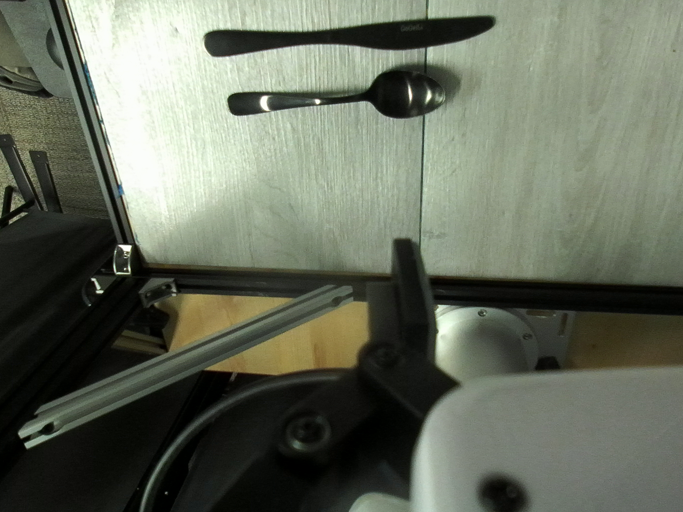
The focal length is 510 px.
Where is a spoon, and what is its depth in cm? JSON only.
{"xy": [404, 93], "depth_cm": 42.3}
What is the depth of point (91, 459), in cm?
86.7
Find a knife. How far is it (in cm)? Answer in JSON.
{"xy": [410, 34], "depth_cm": 41.4}
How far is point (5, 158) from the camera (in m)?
1.61
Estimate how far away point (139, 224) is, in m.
0.55
